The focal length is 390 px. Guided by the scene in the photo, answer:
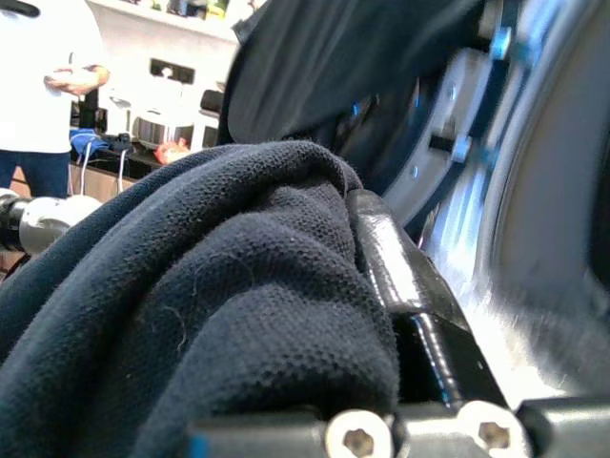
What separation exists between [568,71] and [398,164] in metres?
0.138

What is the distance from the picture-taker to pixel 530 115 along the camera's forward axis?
26.5 centimetres

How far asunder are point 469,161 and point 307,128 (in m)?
0.153

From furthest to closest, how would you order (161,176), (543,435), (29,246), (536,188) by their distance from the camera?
(29,246)
(536,188)
(161,176)
(543,435)

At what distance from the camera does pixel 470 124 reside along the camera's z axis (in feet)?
0.977

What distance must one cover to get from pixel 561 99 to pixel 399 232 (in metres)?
0.246

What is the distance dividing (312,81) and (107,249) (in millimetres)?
342

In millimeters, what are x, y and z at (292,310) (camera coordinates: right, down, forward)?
(-2, 13, 56)

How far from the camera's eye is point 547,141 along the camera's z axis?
0.854ft

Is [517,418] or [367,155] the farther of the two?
[367,155]

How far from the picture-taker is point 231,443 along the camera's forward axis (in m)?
0.049

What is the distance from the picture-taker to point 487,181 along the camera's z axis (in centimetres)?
29.9

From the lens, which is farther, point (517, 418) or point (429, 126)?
point (429, 126)

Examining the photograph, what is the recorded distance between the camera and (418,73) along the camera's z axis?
1.036 ft

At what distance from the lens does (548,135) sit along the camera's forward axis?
0.851ft

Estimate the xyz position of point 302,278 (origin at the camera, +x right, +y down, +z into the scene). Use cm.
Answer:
(0.0, 0.8, 5.7)

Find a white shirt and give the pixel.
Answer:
(43, 57)

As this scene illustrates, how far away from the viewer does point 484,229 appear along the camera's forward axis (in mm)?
294
